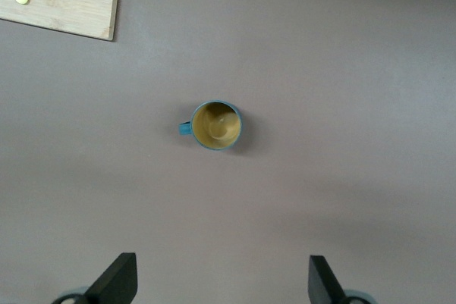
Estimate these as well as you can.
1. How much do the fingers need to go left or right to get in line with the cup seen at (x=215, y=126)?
left: 42 millimetres
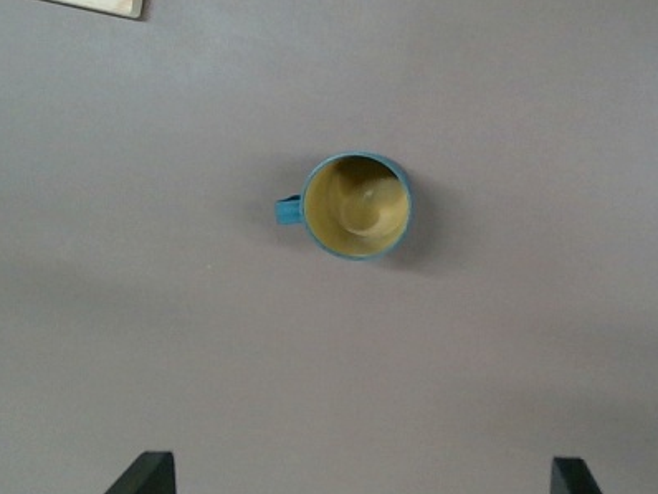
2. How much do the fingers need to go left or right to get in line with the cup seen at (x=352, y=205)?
left: 37 millimetres
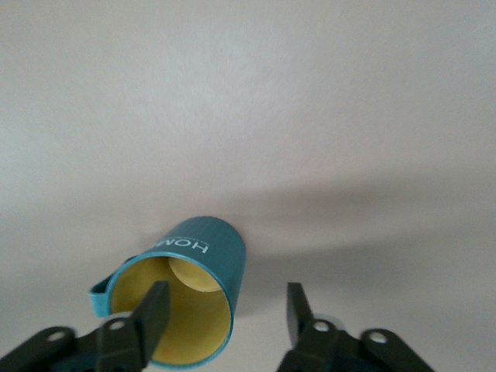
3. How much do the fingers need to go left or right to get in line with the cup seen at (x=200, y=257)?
left: 20 millimetres
